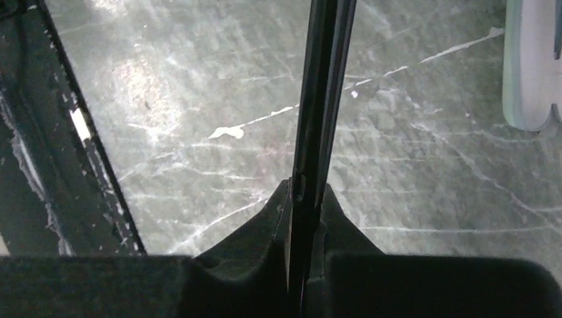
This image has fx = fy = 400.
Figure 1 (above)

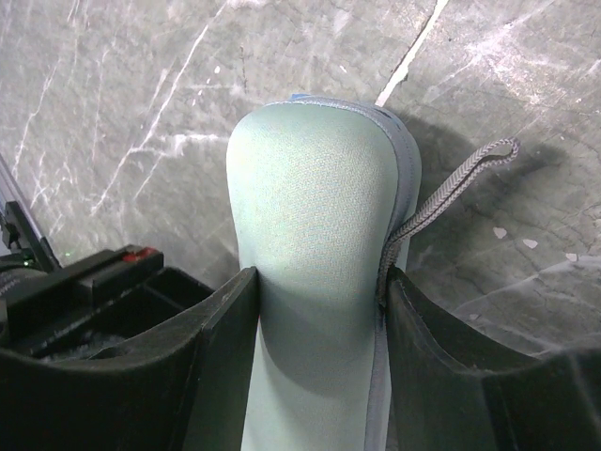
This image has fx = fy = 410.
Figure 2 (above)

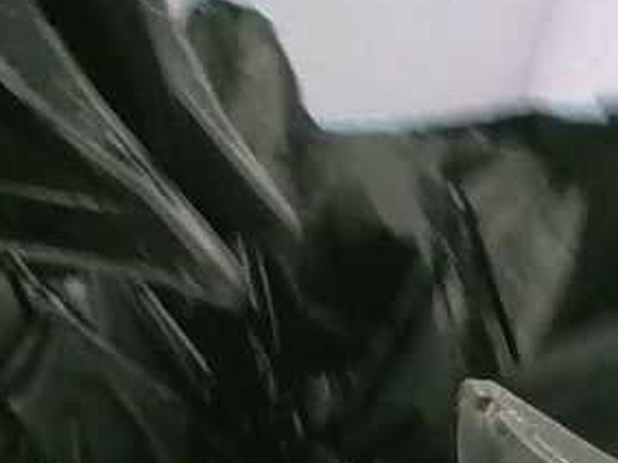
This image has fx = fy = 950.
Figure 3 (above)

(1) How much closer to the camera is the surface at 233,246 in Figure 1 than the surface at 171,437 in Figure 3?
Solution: 23.8 cm
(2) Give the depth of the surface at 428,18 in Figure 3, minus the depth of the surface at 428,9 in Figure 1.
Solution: 45.8 cm
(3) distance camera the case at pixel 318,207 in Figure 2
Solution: 12.0 cm
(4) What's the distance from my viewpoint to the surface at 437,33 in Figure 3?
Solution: 85.4 cm
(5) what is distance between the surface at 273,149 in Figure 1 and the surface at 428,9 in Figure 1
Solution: 21.5 cm
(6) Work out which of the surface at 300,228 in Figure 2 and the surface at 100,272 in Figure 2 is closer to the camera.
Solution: The surface at 300,228 in Figure 2
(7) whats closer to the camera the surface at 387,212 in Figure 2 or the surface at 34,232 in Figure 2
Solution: The surface at 387,212 in Figure 2
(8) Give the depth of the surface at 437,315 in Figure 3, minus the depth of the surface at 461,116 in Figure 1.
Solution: -8.2 cm
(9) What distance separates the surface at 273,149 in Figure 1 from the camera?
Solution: 40.7 cm
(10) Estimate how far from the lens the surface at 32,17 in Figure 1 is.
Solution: 39.9 cm
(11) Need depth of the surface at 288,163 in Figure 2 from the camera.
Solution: 12.3 cm
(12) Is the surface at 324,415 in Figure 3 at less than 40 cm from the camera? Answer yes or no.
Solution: Yes
